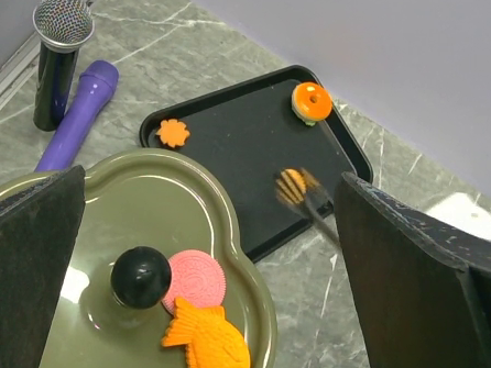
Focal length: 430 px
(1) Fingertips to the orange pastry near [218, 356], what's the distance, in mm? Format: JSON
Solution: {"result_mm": 155}
